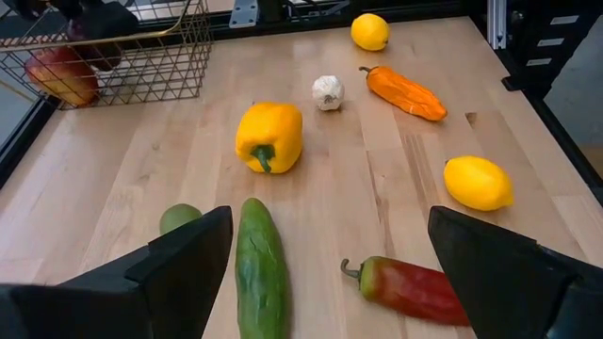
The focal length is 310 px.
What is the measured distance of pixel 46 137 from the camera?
0.459m

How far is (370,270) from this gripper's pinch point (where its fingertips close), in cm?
17.8

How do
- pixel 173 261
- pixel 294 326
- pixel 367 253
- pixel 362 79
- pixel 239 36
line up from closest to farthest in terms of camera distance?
pixel 173 261, pixel 294 326, pixel 367 253, pixel 362 79, pixel 239 36

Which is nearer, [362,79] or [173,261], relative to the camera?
[173,261]

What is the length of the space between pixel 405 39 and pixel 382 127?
223 mm

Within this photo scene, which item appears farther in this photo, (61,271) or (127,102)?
(127,102)

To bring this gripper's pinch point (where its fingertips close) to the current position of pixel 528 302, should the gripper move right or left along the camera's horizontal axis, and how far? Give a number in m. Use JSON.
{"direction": "right", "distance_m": 0.039}

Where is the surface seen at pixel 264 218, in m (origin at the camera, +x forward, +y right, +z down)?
(0.308, -0.040, 0.047)

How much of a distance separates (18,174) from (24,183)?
0.080 ft

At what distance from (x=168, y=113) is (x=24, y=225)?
22.7cm

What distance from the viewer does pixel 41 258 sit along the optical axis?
337mm

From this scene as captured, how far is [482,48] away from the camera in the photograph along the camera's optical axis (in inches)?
19.48

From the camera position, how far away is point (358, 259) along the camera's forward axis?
30.5 cm

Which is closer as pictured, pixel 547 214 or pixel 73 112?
pixel 547 214

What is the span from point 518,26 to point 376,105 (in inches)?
15.36

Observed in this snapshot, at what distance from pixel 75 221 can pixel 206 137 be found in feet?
0.615

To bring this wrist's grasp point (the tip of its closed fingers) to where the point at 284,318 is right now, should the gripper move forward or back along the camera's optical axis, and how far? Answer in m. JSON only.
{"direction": "forward", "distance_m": 0.148}

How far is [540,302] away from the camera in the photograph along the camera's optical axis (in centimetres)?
6.2

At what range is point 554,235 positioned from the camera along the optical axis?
300 mm

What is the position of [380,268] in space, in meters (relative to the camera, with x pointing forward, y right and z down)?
(0.266, 0.067, 0.084)

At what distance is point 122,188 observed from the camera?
1.271 feet

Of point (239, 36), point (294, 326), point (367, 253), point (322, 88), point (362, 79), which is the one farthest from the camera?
point (239, 36)

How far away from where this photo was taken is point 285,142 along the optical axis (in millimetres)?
338

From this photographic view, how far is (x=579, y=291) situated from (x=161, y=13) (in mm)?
780

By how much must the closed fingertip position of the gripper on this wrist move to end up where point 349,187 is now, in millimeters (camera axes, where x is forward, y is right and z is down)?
(247, 43, -1)

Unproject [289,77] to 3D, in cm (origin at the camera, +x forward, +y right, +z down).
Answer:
(49.2, -2.3, -15.3)

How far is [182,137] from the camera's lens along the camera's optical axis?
434mm
